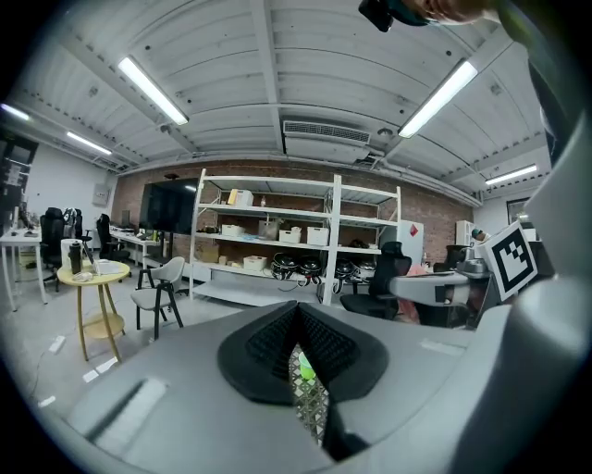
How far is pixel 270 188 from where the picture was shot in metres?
2.222

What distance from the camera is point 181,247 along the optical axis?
2.460m

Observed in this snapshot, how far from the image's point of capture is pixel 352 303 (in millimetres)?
1396

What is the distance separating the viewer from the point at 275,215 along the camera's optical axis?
6.949 ft

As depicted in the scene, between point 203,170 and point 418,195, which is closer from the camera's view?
point 203,170

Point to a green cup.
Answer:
[304,369]

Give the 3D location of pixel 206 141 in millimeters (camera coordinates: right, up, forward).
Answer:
(-1811, 1942, 2316)

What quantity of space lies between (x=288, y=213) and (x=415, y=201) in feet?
9.400

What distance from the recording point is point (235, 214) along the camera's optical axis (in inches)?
93.52

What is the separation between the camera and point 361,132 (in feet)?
5.492

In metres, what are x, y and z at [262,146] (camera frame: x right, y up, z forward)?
(-0.659, 1.825, 2.598)

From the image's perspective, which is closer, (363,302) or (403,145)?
(363,302)

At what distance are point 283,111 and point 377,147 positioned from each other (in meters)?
1.810

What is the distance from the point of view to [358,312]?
120.2cm

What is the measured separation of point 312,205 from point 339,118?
147.9 centimetres

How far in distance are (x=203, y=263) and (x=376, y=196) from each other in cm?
278.9

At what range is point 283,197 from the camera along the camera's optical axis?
95.33 inches

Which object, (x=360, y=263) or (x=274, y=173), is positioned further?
(x=274, y=173)
